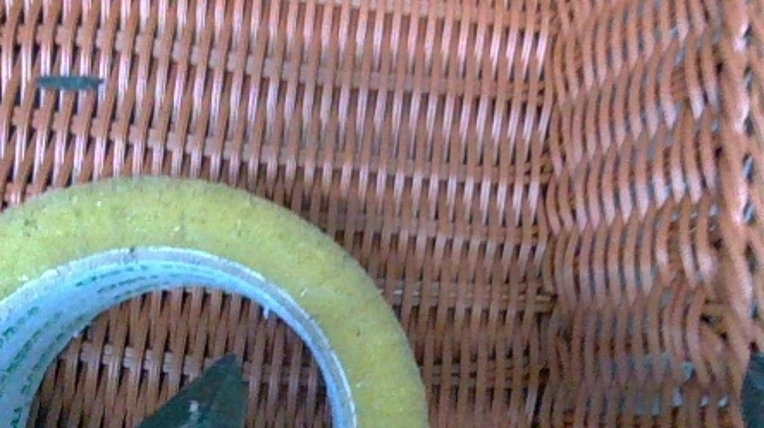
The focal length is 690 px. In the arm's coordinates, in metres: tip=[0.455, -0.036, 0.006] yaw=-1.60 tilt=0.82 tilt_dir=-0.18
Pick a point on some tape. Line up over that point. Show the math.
Tape: at (370, 365)
Spot straight below the gripper: (430, 383)
Error right in the picture ≈ -0.012 m
Error up in the picture ≈ 0.004 m
Picture right, in the arm's axes = (cos(yaw), sin(yaw)) = (cos(-1.60), sin(-1.60)) = (-0.029, -1.000)
Picture up, in the arm's axes = (-sin(yaw), cos(yaw)) = (1.000, -0.029)
Move = error right × picture right + error up × picture up = -0.012 × (-0.029, -1.000) + 0.004 × (1.000, -0.029) = (0.004, 0.012) m
Target = tip + move = (0.455, -0.036) + (0.004, 0.012) = (0.459, -0.024) m
Length of the move = √(0.004² + 0.012²) = 0.013 m
Already lined up (within 0.02 m)? 0.013 < 0.02, so yes
